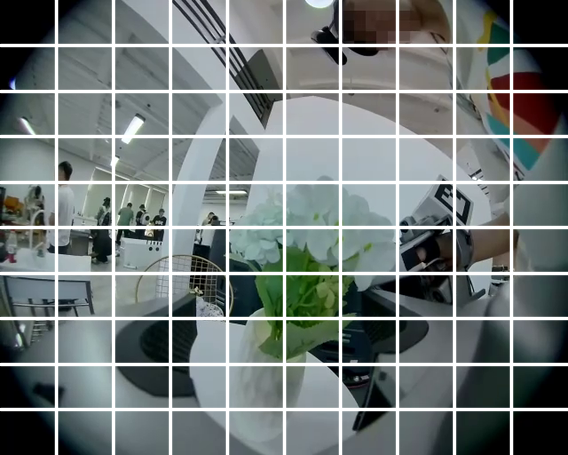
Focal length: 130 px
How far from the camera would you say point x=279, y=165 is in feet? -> About 6.2 feet
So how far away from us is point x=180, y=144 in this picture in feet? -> About 7.0 feet
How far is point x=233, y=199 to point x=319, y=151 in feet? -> About 13.6 feet
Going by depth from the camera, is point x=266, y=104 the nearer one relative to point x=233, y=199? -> Yes
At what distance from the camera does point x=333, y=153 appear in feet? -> About 5.5 feet
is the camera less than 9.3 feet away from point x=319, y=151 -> Yes
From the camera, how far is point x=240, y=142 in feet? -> About 6.0 feet
